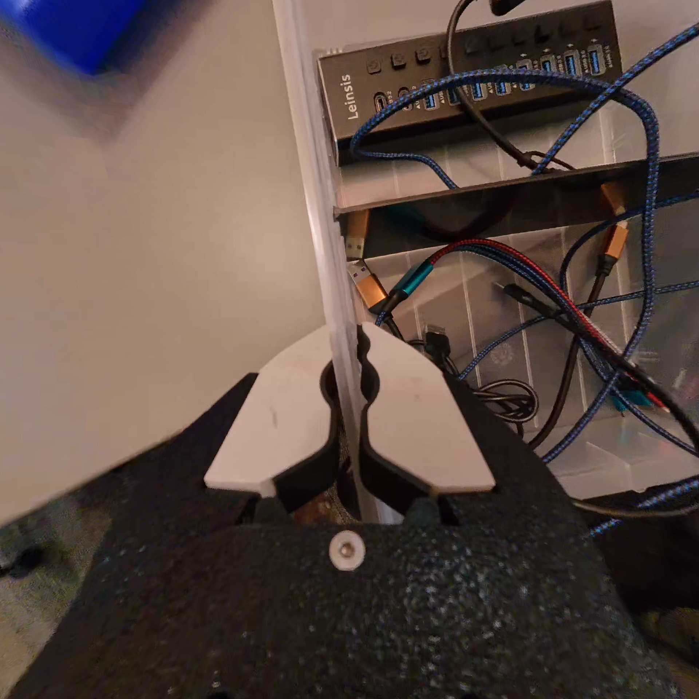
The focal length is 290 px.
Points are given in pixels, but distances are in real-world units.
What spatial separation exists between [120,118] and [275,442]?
0.234 metres

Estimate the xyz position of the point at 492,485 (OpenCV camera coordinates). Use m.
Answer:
(0.031, 0.029, 0.063)

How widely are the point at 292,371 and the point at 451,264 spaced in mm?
141

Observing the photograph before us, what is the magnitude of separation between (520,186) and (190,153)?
0.190 m

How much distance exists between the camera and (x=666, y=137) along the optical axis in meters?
0.193

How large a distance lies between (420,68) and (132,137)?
6.93 inches

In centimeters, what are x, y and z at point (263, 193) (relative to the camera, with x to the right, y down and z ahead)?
(-5.5, -10.0, 18.7)

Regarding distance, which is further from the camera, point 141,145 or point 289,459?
point 141,145

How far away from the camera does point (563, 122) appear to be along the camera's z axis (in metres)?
0.185

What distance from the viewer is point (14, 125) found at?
0.179 m

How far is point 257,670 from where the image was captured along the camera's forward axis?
0.038 m

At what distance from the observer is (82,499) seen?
3.004ft

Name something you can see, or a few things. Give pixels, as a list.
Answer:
- black hub (469, 87)

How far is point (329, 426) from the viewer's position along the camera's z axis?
0.076 m

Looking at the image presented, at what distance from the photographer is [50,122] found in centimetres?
17.9

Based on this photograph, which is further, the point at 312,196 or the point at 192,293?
the point at 192,293

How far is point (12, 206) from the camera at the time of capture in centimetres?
18.1

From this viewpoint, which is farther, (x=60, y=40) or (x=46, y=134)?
(x=46, y=134)
